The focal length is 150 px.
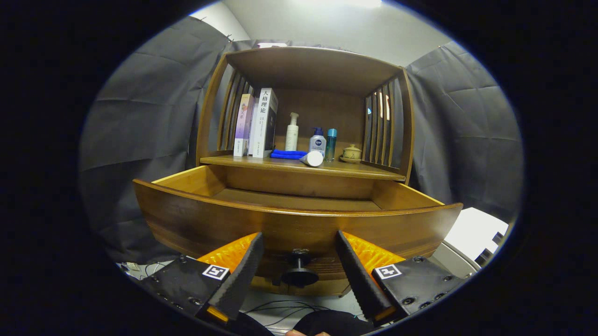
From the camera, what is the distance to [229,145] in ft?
1.553

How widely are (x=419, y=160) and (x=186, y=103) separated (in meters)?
1.638

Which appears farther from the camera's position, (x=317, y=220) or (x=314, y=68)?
(x=314, y=68)

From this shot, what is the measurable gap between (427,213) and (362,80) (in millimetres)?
554

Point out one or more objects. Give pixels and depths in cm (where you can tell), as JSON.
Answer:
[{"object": "white tube", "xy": [312, 158], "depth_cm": 33.8}, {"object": "wooden countertop", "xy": [373, 172], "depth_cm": 35.2}, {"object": "small dark round knob", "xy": [299, 270]}, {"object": "curved brown wooden drawer", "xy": [299, 221], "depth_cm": 13.5}]

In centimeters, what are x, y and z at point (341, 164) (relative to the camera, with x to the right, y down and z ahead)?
(12.8, -4.0, 50.7)

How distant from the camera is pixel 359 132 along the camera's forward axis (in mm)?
647

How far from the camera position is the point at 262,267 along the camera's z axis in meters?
0.143

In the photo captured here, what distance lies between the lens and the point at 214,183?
376 millimetres

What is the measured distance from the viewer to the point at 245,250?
0.339ft

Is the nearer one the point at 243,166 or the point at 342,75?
the point at 243,166

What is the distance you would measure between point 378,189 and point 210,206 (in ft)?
1.439

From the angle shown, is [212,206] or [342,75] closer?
[212,206]

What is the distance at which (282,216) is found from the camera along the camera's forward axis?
0.440ft

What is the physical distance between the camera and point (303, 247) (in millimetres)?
140

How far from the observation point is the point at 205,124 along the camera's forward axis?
319 mm

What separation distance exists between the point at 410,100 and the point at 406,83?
0.070 m

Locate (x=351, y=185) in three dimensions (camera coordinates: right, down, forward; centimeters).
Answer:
(14.5, 3.7, 45.0)
